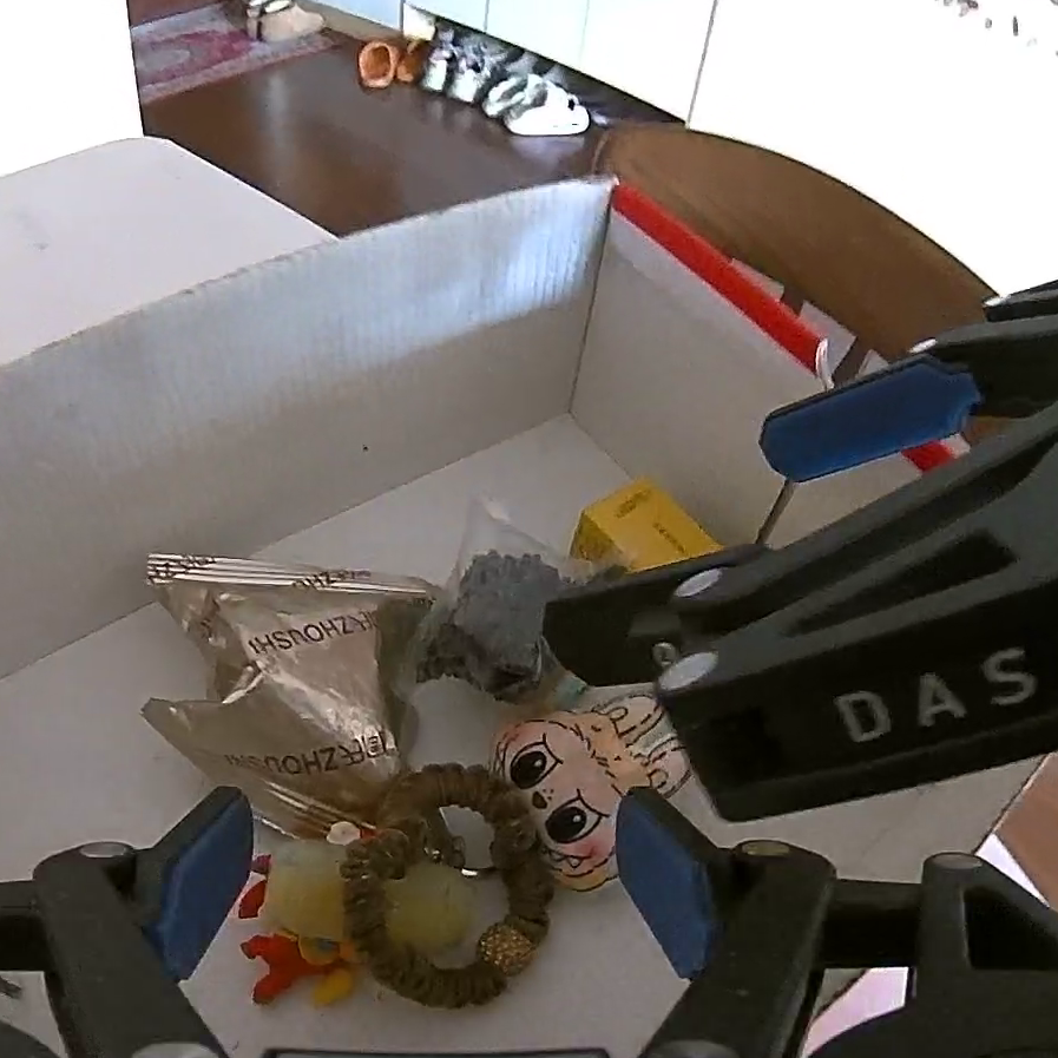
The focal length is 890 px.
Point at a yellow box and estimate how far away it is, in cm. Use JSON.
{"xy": [637, 529], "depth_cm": 27.5}
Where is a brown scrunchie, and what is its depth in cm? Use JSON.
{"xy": [408, 827], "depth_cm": 20.8}
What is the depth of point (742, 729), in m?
0.091
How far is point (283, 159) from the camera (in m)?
1.928
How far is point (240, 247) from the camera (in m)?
0.413
